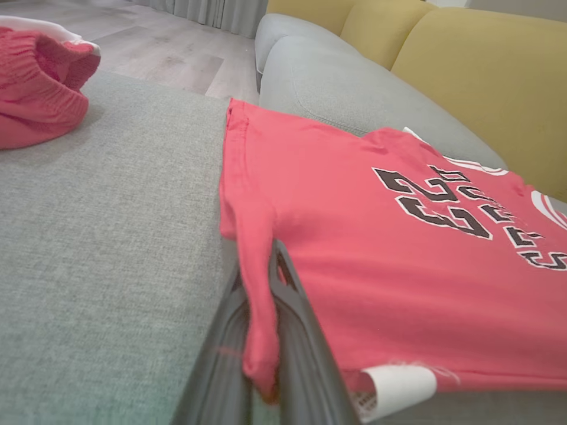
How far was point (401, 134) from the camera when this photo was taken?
0.362 m

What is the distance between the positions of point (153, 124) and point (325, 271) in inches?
7.60

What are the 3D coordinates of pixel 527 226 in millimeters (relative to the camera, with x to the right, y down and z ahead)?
(228, 14, 278)

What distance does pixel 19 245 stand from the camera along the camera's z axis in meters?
0.121

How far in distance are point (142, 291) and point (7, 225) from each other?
0.247ft

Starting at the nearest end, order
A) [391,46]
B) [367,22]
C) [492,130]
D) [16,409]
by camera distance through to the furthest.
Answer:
[16,409] → [492,130] → [391,46] → [367,22]

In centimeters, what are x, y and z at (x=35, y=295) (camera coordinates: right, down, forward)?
(-10.2, 3.4, 10.9)

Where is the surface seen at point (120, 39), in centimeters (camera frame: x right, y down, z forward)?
(-102.6, -109.7, 176.3)

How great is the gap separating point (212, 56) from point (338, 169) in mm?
2163

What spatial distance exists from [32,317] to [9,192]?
0.263 feet

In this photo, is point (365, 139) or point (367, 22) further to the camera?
point (367, 22)

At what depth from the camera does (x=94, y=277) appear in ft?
0.400

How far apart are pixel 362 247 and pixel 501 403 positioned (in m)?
0.100

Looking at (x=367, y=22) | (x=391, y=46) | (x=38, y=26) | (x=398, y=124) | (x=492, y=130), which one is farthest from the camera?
(x=367, y=22)

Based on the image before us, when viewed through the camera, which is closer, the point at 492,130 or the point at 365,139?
the point at 365,139

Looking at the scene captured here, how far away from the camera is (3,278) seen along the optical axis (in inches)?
4.28

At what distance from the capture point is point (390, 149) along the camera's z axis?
344 mm

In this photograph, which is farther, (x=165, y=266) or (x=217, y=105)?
(x=217, y=105)

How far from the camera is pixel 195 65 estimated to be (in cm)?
177.4

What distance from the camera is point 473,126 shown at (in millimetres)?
920

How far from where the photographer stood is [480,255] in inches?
8.03

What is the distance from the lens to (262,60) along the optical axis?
65.65 inches

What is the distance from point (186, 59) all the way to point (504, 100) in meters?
1.708
